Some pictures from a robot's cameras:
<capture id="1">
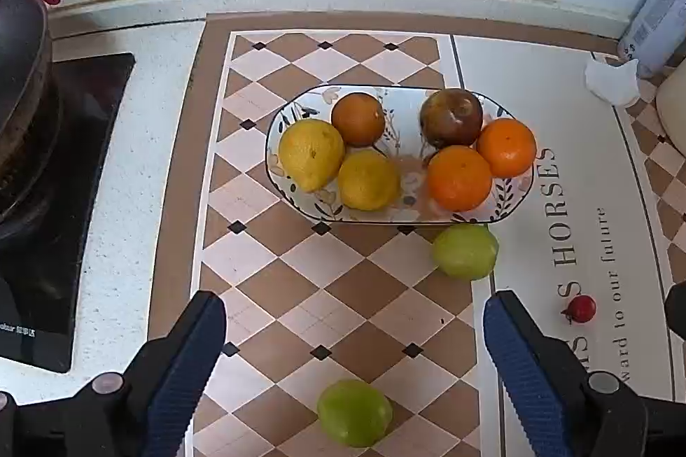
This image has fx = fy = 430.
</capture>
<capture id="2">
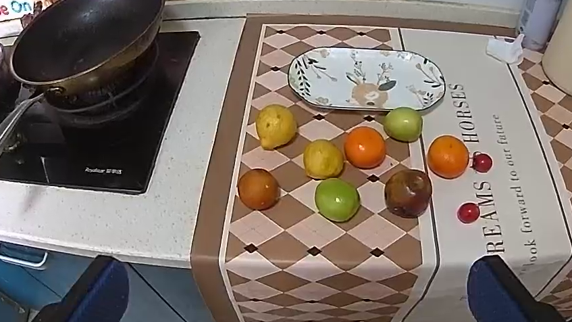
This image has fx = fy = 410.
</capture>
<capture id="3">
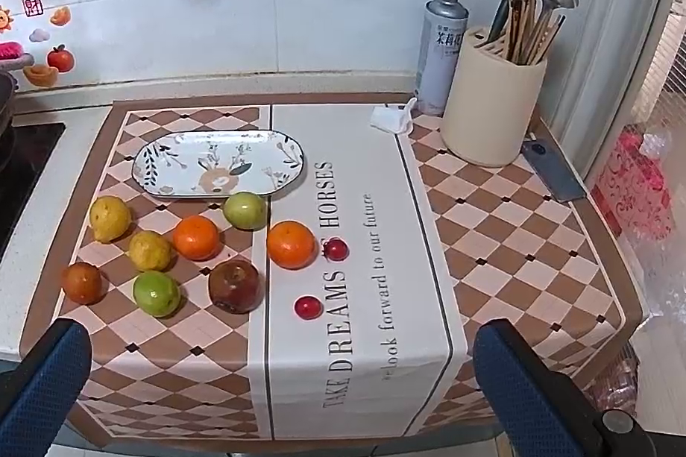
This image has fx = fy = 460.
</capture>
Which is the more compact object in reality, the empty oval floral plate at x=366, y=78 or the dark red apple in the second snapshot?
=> dark red apple
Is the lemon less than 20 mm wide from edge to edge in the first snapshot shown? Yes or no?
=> No.
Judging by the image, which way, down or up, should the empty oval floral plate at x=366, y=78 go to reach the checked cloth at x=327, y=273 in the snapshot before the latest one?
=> down
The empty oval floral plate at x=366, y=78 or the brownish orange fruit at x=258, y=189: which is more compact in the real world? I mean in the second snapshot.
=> brownish orange fruit
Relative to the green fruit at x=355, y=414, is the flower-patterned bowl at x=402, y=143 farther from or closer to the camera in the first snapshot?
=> farther
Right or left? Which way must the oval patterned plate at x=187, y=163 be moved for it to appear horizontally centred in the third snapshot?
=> right
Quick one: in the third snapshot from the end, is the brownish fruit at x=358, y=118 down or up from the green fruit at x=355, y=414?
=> up
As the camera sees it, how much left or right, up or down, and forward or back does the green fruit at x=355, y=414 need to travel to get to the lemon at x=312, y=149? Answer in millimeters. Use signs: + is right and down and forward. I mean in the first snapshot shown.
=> (-37, -207, 81)
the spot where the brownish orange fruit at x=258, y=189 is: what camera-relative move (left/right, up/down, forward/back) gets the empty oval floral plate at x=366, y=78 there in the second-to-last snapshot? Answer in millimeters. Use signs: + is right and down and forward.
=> (-176, 172, -185)
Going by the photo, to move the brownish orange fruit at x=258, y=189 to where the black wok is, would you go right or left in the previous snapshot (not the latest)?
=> left
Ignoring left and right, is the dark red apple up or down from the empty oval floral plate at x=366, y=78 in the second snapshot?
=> down
